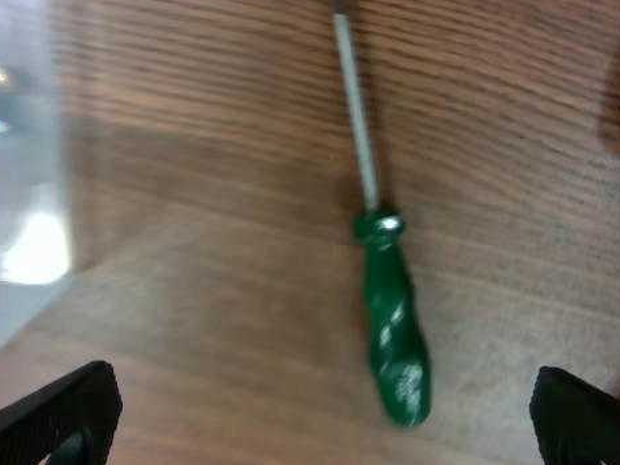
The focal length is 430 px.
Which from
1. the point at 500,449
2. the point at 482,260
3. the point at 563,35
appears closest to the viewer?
the point at 563,35

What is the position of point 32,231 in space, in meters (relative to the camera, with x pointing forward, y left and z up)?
(0.145, 0.092, 0.000)

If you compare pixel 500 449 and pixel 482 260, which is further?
pixel 500 449

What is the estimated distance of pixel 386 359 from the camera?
131 mm

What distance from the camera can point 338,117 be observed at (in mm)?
124

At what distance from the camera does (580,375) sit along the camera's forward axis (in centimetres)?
14.4

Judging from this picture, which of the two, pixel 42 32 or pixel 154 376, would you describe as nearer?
pixel 42 32

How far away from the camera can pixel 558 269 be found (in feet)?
0.435

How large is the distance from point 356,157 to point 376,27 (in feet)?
0.117

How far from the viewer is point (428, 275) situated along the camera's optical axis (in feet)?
0.450

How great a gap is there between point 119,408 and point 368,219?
0.077 metres

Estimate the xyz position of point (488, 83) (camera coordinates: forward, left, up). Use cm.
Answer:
(11.7, -4.9, 4.1)

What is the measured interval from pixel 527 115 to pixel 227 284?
10.5 centimetres

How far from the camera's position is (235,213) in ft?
0.448

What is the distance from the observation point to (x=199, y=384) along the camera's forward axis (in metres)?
0.160

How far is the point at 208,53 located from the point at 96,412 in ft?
0.308

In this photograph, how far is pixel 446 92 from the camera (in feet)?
0.389
